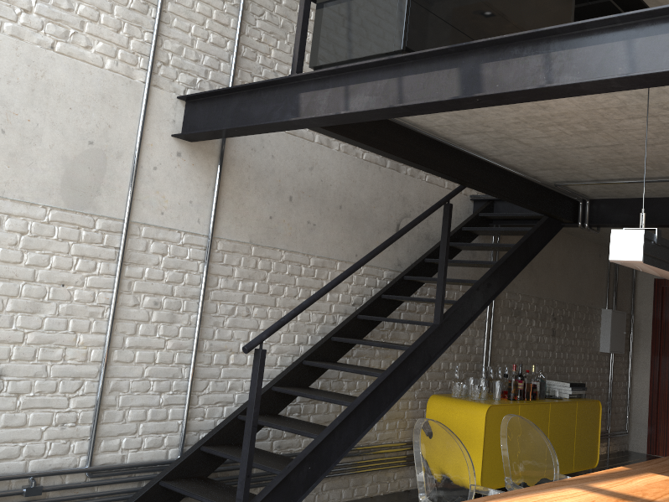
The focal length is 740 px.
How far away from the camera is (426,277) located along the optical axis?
550 centimetres

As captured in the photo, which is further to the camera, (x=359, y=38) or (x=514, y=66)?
(x=359, y=38)

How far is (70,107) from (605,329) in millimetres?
6978

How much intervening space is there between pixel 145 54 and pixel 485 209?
340 cm

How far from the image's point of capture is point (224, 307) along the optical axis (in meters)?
4.66

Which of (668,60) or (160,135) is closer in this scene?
(668,60)

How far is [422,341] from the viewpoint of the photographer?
4.62 meters

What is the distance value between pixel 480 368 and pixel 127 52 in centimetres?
405

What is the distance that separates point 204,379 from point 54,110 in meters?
1.79

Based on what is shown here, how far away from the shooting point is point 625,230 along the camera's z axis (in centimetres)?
261

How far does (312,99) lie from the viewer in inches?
144

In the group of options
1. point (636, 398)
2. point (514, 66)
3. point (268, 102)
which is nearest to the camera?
point (514, 66)

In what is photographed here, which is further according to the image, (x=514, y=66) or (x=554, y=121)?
(x=554, y=121)

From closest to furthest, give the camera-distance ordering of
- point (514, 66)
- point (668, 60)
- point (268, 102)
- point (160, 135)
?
point (668, 60) < point (514, 66) < point (268, 102) < point (160, 135)

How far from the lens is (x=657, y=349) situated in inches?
371

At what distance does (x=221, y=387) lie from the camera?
4.67 metres

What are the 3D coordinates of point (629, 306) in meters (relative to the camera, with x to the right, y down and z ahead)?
(3.82, 0.72, 9.51)

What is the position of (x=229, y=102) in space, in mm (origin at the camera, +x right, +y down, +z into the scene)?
(-585, -827, 4115)

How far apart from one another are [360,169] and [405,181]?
0.56m

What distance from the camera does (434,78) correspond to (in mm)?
3159

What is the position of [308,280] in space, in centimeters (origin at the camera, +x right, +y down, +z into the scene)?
(-18, 20, 520)

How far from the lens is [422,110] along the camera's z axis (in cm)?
321

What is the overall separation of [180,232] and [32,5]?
1.46 metres
